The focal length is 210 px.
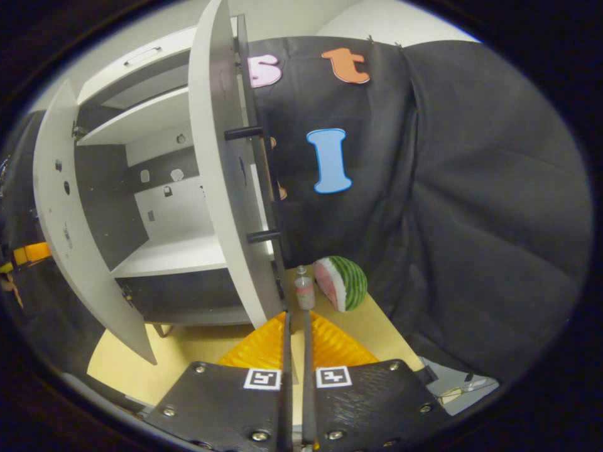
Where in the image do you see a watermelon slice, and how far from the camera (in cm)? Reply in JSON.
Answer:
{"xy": [340, 282], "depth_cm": 49.3}

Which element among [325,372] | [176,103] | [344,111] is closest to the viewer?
[325,372]

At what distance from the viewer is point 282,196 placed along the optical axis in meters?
0.59

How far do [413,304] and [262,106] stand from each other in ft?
3.31

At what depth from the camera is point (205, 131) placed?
8.6cm

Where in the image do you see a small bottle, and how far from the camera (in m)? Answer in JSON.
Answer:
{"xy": [304, 292], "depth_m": 0.501}

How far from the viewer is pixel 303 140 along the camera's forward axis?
542mm

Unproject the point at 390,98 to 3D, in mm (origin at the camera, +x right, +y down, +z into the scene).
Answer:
(281, -454, 463)

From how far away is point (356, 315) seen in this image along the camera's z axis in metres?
0.47

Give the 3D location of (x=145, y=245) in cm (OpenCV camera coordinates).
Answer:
(-45.3, 6.0, 45.5)

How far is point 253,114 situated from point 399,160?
1.586 ft

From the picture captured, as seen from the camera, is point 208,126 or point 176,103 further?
point 176,103

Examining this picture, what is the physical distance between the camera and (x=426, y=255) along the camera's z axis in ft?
2.03

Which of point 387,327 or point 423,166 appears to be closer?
point 387,327

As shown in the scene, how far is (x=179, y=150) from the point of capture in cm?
43.5

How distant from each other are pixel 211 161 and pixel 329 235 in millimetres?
609

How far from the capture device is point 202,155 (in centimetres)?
9.0

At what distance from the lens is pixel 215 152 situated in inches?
3.60

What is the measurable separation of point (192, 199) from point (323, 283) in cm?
45.5
